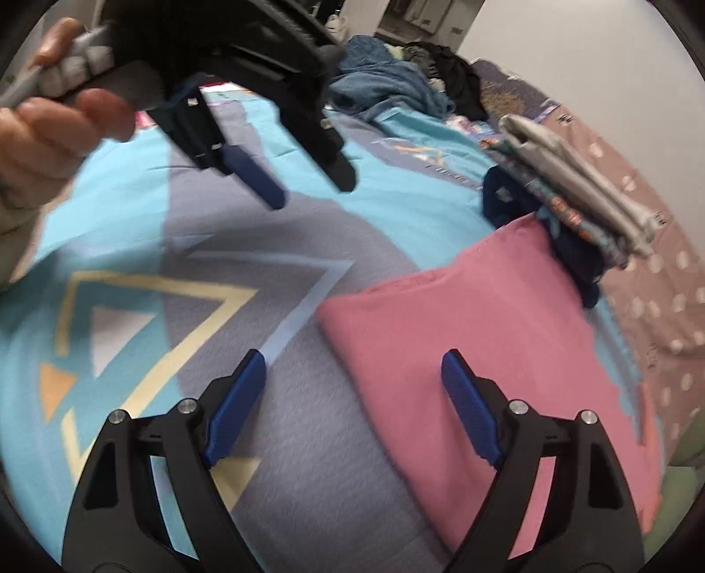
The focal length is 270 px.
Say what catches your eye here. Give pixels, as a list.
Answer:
- folded pink garment (476,335)
- dotted brown cover (652,273)

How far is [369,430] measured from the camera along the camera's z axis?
9.1 cm

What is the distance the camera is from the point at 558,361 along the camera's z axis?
139 mm

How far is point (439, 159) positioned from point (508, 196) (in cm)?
27.1

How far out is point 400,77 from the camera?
59.9cm

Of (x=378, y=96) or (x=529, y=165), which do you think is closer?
(x=529, y=165)

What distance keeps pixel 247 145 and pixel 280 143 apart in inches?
2.06

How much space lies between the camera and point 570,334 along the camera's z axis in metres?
0.16

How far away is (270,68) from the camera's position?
72mm

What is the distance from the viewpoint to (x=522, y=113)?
32.80 inches

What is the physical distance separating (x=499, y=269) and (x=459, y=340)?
3.35 inches

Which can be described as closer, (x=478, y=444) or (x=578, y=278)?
(x=478, y=444)

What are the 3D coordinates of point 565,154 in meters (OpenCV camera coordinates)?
(0.207, -0.122, 0.180)

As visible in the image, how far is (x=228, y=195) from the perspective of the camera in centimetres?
18.2

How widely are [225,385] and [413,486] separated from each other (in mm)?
76

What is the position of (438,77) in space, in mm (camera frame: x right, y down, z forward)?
(346, -818, 823)

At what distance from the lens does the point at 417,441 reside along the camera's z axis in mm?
85

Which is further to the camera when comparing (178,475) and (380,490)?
(380,490)
